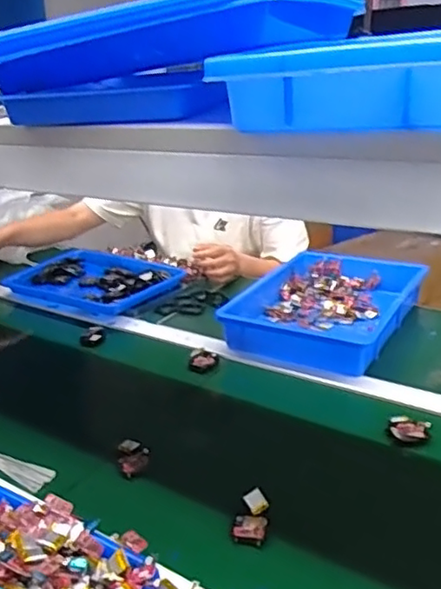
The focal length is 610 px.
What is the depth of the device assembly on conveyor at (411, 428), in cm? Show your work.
Edges: (387, 425), (430, 437)
Real size ≈ 5.5 cm
Size in the image = sqrt((430 - 387)^2 + (437 - 425)^2) = 45 px
Depth = focal length * real size / size in the image = 610 * 5.5 / 45 = 74.6 cm
